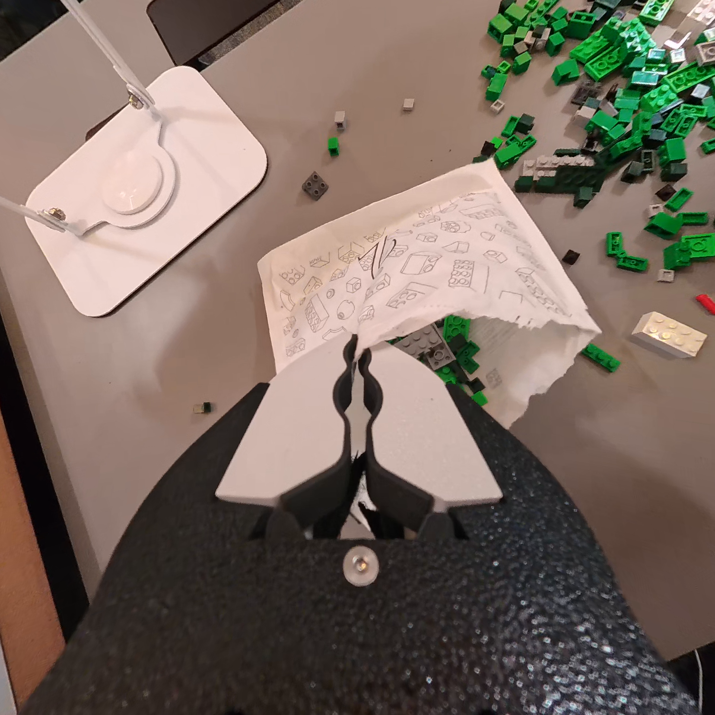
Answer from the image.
What's the camera depth reading for the point at (56, 473)?
A. 26.4cm B. 42.7cm
A. 26.4cm

Which is further off, the point at (352, 118) or the point at (684, 398)?
A. the point at (352, 118) B. the point at (684, 398)
A. the point at (352, 118)

From where this photo was taken, how far away is the point at (188, 67)?
A. 16.7cm B. 29.2cm
B. 29.2cm

How much distance separates the camera from the point at (703, 654)?
A. 23.5cm B. 50.0cm
A. 23.5cm

I'm wondering how far the point at (362, 247) is from the point at (188, 67).
A. 26.3cm B. 49.0cm
A. 26.3cm

The point at (413, 490) is less than 4cm from camera, true?
A. Yes B. No
B. No

what is distance between the point at (703, 654) and the point at (352, 118)
A. 95.8cm B. 28.3cm C. 52.1cm
C. 52.1cm

Depth of the point at (362, 247) from the viewer?
A. 23.9cm B. 48.2cm C. 97.2cm D. 11.8cm
A. 23.9cm

